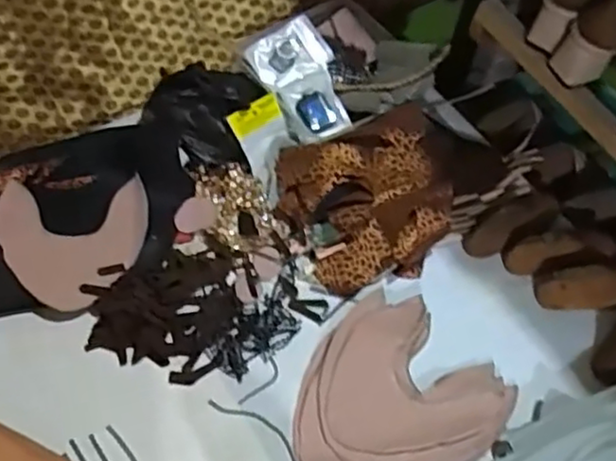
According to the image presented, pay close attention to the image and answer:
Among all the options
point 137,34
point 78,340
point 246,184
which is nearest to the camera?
point 78,340

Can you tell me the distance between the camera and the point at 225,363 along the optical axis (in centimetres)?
70.5

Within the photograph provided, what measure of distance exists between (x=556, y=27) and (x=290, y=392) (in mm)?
518

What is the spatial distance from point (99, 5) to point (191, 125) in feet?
0.669

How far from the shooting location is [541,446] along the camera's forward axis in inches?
24.92

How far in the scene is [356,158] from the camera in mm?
766

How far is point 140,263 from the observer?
0.743m

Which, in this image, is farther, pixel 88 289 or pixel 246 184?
pixel 246 184

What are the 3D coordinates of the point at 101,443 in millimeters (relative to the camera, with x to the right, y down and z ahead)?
(-202, 209, 650)

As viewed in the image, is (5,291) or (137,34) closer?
(5,291)

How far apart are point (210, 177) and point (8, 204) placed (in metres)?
0.232

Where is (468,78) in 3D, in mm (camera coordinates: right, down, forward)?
(261, -247, 1077)

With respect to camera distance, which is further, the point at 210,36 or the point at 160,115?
the point at 210,36

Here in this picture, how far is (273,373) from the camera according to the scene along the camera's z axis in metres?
0.703

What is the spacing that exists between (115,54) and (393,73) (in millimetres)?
374

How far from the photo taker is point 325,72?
85.6cm

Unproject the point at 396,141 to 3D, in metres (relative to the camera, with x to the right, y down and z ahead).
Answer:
(0.105, -0.105, 0.780)

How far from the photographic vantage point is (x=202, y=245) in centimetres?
77.2

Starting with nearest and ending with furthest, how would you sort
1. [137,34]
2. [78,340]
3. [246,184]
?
[78,340] < [246,184] < [137,34]

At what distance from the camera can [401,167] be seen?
0.766 meters

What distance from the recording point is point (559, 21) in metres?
0.771

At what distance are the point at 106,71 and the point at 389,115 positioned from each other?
15.63 inches

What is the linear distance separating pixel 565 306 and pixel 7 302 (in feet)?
2.019
